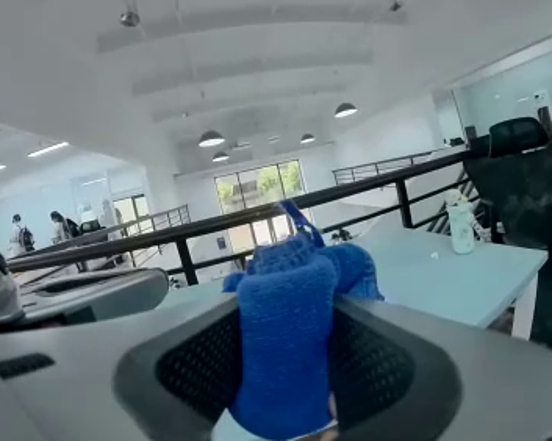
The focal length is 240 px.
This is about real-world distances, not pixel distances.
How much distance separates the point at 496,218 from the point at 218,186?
22.925 feet

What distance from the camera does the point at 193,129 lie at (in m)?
6.280

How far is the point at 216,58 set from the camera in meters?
3.750

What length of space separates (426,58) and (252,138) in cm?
512.3

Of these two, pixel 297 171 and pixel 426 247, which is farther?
pixel 297 171

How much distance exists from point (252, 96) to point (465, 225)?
595.2 centimetres

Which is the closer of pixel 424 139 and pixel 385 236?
pixel 385 236

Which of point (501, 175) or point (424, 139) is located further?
point (424, 139)

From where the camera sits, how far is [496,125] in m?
0.864

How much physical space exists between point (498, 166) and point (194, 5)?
3895 mm

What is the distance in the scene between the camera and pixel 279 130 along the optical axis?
277.36 inches

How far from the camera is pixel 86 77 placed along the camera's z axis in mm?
2642

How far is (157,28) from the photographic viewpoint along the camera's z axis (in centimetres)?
254.1

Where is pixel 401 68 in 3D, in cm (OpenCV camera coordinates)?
(274.5, -320.1, 395.0)

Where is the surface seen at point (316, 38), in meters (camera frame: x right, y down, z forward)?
(0.796, -3.540, 3.654)

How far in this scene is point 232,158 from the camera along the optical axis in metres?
7.060

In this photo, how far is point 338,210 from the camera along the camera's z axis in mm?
7534

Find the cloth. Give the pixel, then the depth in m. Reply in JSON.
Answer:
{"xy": [283, 332], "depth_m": 0.095}
